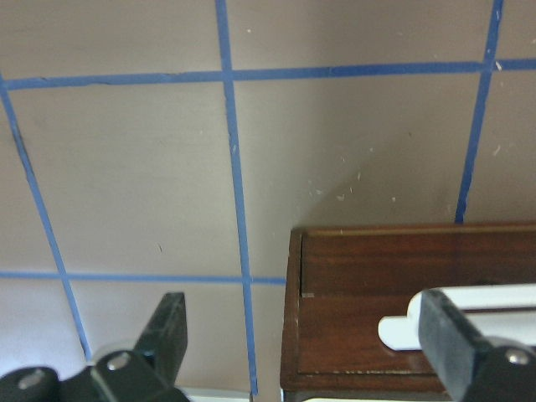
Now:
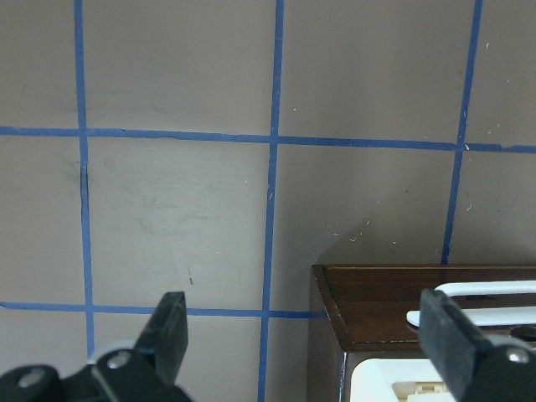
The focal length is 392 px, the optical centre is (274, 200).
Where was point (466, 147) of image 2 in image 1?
[498, 66]
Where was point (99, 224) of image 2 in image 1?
[48, 190]
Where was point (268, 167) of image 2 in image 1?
[226, 113]
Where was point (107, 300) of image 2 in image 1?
[77, 267]
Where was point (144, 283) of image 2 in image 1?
[110, 250]
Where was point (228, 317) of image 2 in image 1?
[205, 282]
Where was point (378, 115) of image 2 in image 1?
[368, 30]
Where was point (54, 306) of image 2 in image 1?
[28, 273]
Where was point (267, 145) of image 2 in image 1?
[220, 83]
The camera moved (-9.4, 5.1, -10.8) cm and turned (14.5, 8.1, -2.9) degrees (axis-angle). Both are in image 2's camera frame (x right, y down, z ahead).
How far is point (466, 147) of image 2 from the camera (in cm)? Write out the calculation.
In image 1: (498, 66)
Lens distortion: small
Corrected for the turn = (498, 66) rotated by (-14.5, -8.1, 2.9) degrees = (425, 184)
Shift in x = 425 - 466 = -41 px
Pixels from centre = 425 - 274 = 151 px
Depth = (focal length * move right - pixels from centre * move ahead) / shift = (392 * (-9.4) - 151 * (-10.8)) / (-41) = (-3684.8 - (-1630.8)) / (-41) = -2054 / (-41) = 50.1 cm
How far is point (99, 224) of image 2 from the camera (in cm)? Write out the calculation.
In image 1: (48, 190)
Lens distortion: small
Corrected for the turn = (48, 190) rotated by (-14.5, -8.1, 2.9) degrees = (-42, 280)
Shift in x = -42 - 99 = -141 px
Pixels from centre = -42 - 274 = -316 px
Depth = (focal length * move right - pixels from centre * move ahead) / shift = (392 * (-9.4) - (-316) * (-10.8)) / (-141) = (-3684.8 - 3412.8) / (-141) = -7097.6 / (-141) = 50.3 cm
